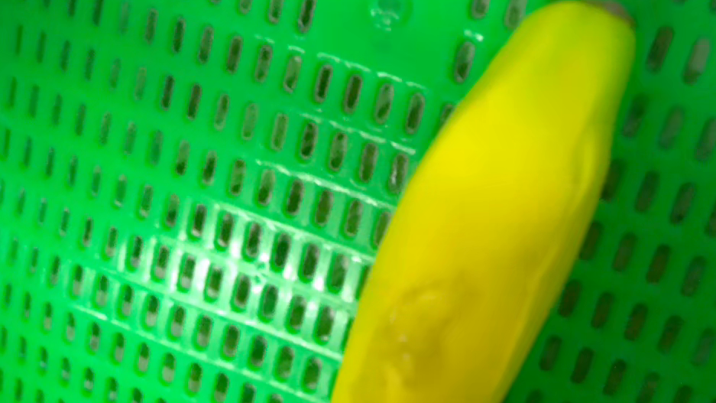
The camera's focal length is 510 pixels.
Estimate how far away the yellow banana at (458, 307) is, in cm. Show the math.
True span ≈ 2.6 cm
Endpoints: (370, 274), (535, 336)
Span in the image = √((535 − 370)² + (336 − 274)²) = 176 px
Depth = focal length × true span ÷ span in the image = 510 × 2.6 ÷ 176 = 7.5 cm
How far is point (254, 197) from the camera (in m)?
0.13
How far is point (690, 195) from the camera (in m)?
0.12
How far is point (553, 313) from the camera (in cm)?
12.7
